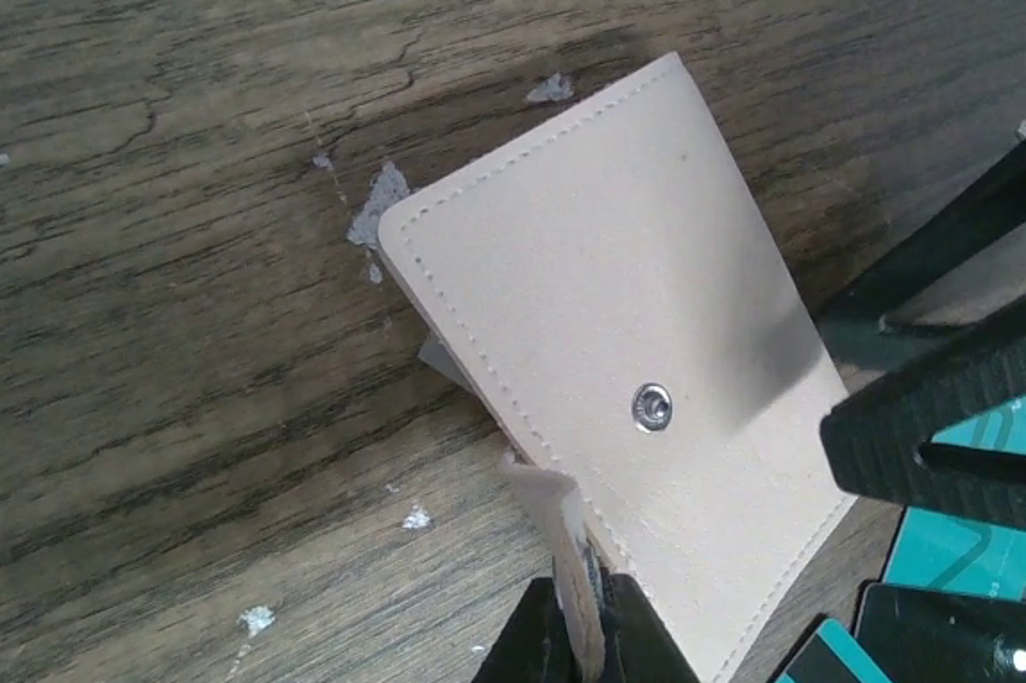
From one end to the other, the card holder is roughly ten centimetres.
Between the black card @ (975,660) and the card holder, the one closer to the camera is the card holder.
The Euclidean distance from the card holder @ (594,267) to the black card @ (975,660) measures seventeen centimetres.
